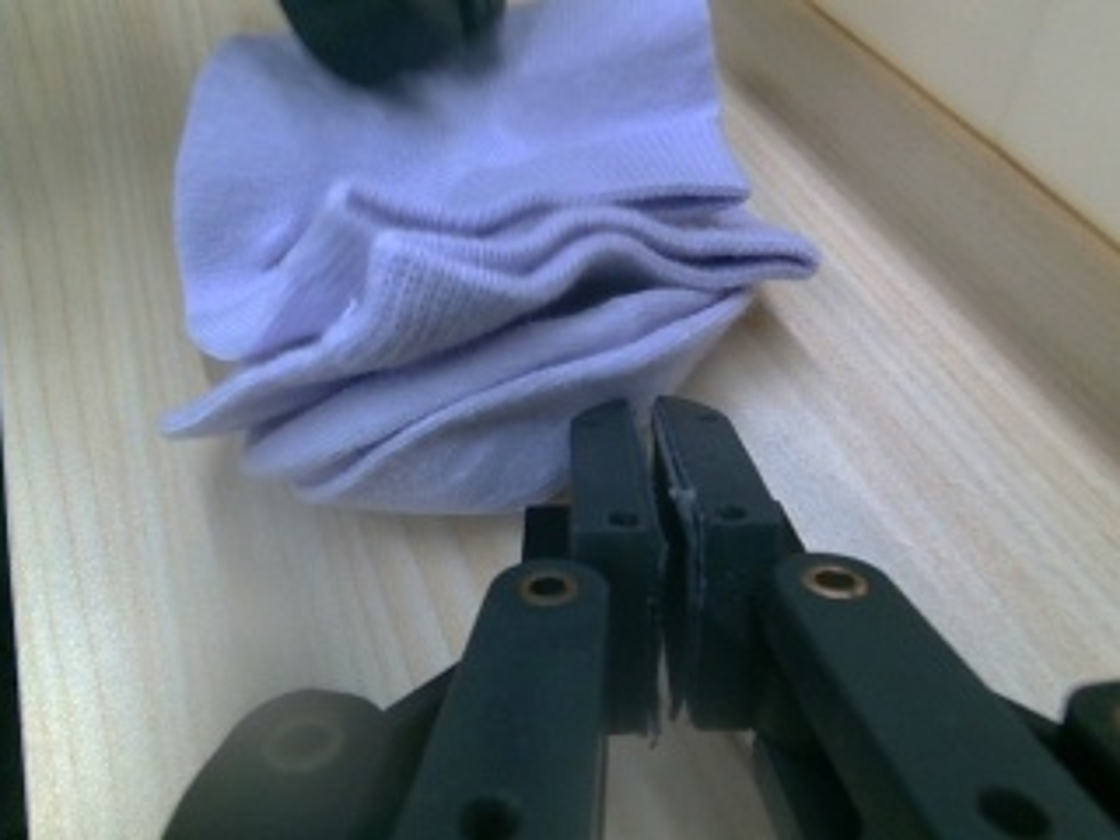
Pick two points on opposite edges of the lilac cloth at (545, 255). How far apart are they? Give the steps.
Real size ≈ 8.3 cm
Edges: (180, 255), (813, 255)
Apparent size = 813 - 180 = 633 px
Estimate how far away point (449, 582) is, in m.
0.11
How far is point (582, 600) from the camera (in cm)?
6.1
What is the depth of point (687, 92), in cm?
10.5
